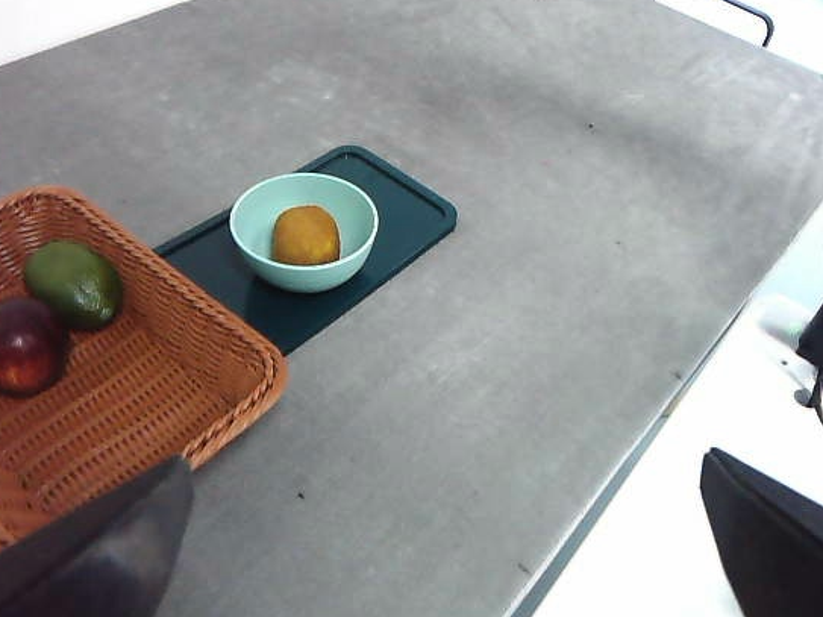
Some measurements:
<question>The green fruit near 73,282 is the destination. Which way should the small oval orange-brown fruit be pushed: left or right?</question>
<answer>left</answer>
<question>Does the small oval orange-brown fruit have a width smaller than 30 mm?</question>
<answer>no</answer>
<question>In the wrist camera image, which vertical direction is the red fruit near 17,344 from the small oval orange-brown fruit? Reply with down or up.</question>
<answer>down</answer>
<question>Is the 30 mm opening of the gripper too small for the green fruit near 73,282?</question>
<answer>yes</answer>
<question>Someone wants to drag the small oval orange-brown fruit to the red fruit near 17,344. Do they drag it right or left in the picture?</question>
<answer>left</answer>
